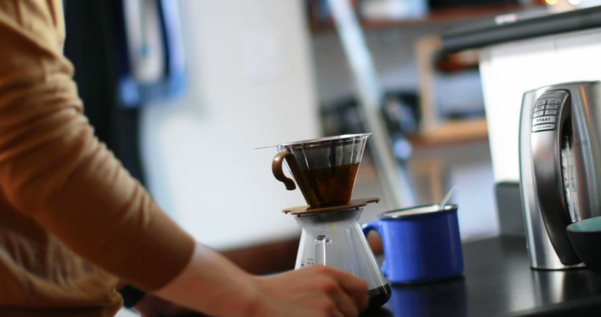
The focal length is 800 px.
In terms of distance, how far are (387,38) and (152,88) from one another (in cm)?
107

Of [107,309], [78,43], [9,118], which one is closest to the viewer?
[9,118]

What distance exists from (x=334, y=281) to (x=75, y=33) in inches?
94.1

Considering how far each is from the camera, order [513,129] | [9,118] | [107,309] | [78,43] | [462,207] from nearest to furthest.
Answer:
[9,118], [107,309], [513,129], [78,43], [462,207]

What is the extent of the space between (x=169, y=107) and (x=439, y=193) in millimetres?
1197

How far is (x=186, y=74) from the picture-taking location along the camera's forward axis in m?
3.00

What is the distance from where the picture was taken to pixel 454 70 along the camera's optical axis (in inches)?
133

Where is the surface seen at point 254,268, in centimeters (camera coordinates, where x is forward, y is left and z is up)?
(241, 14, -33)

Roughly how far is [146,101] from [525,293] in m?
2.31

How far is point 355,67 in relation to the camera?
10.3ft

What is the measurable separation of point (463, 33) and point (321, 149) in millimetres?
592

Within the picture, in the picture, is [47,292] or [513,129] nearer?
[47,292]

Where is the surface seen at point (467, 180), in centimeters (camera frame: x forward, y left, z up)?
(356, -75, -10)

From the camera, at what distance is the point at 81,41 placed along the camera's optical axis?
9.43 ft

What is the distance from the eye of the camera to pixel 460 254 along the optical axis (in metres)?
0.97

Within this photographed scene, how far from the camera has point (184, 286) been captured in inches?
25.8

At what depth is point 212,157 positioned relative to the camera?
301 centimetres

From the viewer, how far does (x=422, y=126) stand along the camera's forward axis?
10.7 ft

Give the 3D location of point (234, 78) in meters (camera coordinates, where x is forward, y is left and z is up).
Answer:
(3.01, 0.25, 0.30)

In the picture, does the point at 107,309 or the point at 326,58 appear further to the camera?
the point at 326,58

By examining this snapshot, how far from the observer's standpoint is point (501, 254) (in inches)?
43.6

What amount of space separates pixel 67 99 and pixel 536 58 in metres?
0.81

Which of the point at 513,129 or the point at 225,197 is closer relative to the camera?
the point at 513,129
